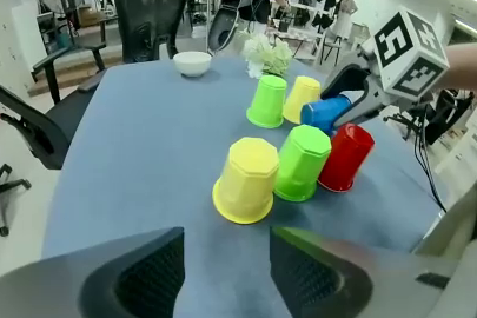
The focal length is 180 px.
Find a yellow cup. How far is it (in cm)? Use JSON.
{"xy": [242, 192], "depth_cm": 16.5}
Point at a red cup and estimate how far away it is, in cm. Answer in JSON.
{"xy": [352, 144], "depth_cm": 19.7}
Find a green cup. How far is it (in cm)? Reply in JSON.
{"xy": [305, 152], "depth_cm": 17.9}
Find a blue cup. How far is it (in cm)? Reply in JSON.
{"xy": [320, 114], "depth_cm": 27.6}
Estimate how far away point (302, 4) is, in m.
2.23
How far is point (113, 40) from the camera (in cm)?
283.3
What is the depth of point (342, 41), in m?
3.12
